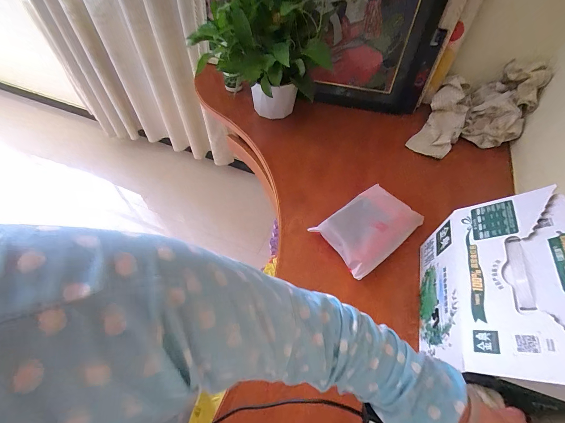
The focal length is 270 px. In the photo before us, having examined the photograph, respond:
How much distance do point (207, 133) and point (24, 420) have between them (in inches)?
59.03

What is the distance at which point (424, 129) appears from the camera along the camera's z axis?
33.25 inches

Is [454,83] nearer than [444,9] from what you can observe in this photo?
No

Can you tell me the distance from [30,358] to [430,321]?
54.5cm

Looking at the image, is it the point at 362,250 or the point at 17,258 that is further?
the point at 362,250

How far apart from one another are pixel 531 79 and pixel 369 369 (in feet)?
3.165

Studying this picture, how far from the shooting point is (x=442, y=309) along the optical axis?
0.463 metres

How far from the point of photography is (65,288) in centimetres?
14.0

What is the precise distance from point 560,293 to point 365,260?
0.282m

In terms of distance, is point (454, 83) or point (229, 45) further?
point (454, 83)

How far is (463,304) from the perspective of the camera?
16.50 inches

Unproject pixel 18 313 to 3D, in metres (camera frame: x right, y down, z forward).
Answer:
(-0.126, 0.049, 0.129)

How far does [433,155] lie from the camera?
81.9 centimetres

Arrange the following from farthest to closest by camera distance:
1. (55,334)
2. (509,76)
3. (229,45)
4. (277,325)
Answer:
(509,76) > (229,45) > (277,325) > (55,334)

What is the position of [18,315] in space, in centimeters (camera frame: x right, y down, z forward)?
(-12.5, 4.9, 12.9)

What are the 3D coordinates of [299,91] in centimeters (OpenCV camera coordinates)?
(5.0, -36.0, 81.6)

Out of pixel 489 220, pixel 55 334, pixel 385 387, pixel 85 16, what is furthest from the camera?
pixel 85 16

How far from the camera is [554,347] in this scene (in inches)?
12.41

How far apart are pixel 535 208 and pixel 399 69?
631mm

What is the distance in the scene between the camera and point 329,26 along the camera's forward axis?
0.808 meters

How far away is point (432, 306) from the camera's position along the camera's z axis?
1.620 ft

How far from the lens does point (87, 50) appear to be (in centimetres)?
131.7

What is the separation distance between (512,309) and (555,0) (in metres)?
0.880
